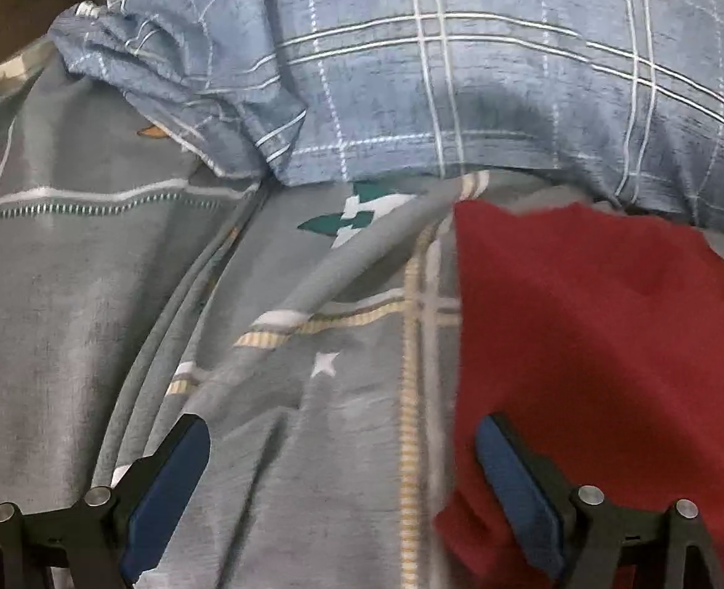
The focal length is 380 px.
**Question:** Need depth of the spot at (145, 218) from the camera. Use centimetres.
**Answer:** approximately 18.6 centimetres

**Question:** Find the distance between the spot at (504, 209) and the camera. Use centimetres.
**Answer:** approximately 21.4 centimetres

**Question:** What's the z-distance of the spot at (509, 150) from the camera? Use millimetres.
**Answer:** approximately 242 millimetres

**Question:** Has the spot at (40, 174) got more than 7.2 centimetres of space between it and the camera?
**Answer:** yes

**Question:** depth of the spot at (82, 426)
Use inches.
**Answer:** approximately 5.0 inches

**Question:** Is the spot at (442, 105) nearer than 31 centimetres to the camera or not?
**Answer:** yes

